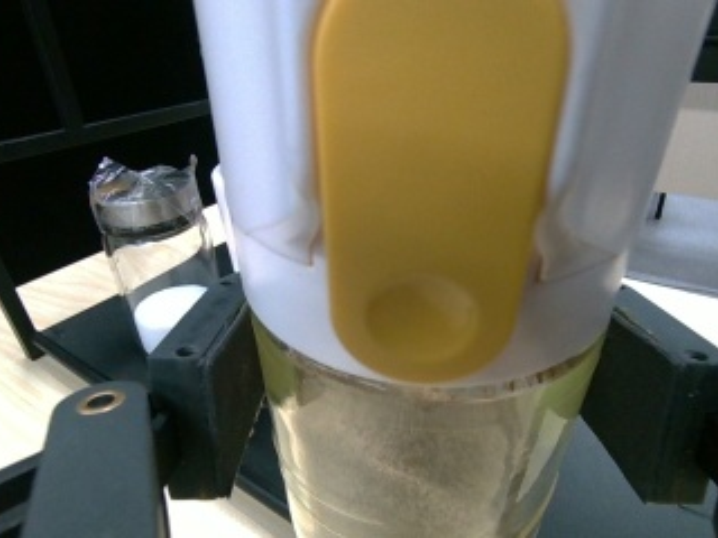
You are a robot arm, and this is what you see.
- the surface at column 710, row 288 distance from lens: 1.55 meters.
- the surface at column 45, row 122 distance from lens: 0.70 meters.
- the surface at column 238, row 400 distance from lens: 0.08 meters.
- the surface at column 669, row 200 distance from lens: 2.17 meters.
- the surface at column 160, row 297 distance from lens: 0.28 meters.
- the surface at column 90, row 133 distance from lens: 0.32 meters.
